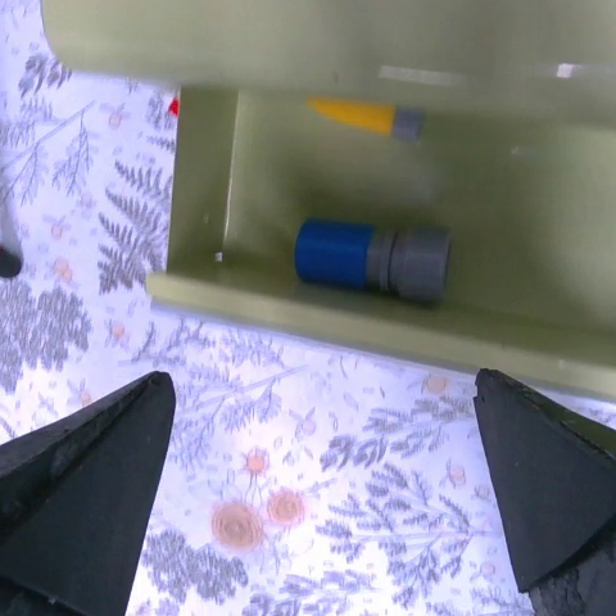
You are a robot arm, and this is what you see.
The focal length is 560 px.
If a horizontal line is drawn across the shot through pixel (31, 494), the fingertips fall above it.
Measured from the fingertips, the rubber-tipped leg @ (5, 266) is 327 mm away.
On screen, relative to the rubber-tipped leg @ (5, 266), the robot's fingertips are lower.
